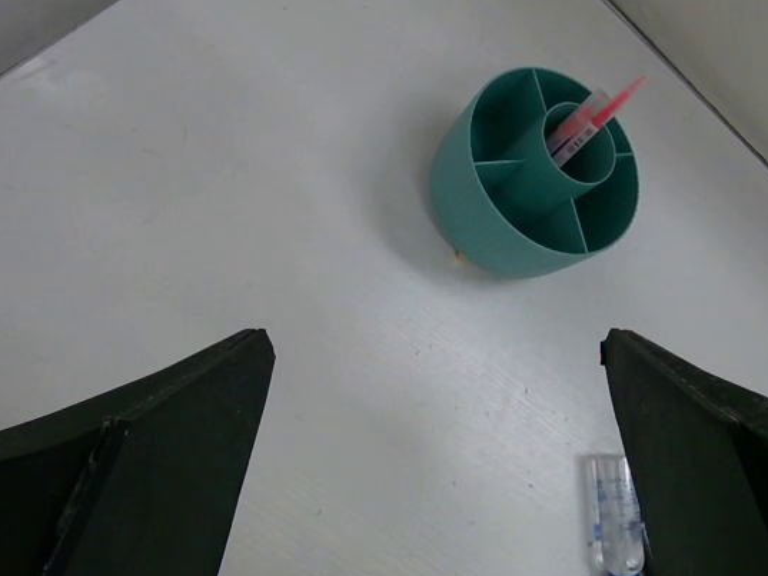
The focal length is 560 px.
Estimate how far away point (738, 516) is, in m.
0.080
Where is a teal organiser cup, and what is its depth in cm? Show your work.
Position in the image: (527, 216)
Edges: (464, 111), (601, 249)
Size in pixels = sqrt((601 - 464)**2 + (249 - 111)**2) = 194 px
Physical size ~ 14.7 cm
Distance = focal length * physical size / size in pixels = 560 * 14.7 / 194 = 42.4 cm
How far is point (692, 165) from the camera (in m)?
0.611
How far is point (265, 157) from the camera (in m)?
0.410
